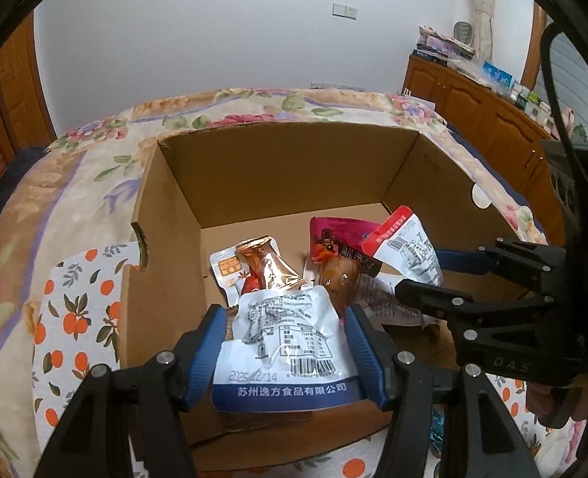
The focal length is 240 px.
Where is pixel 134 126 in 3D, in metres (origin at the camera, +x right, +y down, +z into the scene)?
(-0.438, -0.318, 0.510)

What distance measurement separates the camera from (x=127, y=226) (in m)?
0.300

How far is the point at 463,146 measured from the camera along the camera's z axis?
666 millimetres

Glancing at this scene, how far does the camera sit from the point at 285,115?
60.0 centimetres

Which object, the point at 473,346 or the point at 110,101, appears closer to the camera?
the point at 473,346

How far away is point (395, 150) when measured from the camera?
0.275 metres

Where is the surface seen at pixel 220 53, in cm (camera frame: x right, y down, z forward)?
(-41.5, -108.9, 106.4)

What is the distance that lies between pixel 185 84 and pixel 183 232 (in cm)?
143.0

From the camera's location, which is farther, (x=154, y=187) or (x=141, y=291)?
(x=154, y=187)

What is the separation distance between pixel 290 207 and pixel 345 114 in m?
0.494

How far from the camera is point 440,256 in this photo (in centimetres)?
17.1

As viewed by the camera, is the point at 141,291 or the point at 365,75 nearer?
the point at 141,291

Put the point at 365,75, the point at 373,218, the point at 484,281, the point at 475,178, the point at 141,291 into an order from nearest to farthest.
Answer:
the point at 141,291, the point at 484,281, the point at 373,218, the point at 475,178, the point at 365,75

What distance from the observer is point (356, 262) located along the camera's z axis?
0.219 metres

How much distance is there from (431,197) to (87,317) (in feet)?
1.397

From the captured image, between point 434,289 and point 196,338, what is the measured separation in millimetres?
132

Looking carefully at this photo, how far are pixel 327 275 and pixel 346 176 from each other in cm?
13.7

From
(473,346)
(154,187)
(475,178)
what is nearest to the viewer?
(473,346)

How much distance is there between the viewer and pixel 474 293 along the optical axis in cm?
20.7

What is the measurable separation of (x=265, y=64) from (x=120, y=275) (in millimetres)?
1488

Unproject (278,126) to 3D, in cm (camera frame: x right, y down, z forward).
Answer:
(-1.4, -10.8, 21.4)

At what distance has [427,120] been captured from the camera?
73.8 cm

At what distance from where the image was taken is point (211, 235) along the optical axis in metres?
0.273
